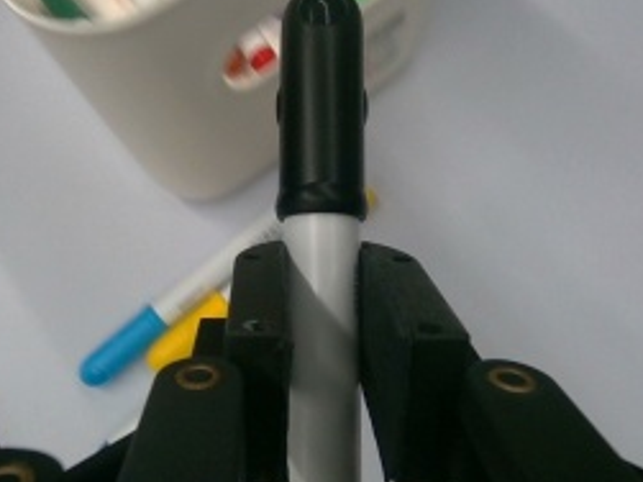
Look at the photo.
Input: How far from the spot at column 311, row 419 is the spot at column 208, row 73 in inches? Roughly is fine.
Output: 5in
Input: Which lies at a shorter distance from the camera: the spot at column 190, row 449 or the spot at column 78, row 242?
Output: The spot at column 190, row 449
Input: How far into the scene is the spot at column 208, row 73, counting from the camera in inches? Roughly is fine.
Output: 8in
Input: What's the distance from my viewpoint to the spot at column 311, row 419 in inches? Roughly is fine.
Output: 4in
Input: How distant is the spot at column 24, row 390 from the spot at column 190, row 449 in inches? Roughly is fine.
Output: 10in
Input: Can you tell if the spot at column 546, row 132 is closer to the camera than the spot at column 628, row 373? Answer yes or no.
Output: No
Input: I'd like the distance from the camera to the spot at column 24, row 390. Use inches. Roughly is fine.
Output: 10in
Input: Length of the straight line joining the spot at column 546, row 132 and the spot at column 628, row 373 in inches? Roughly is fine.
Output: 5in
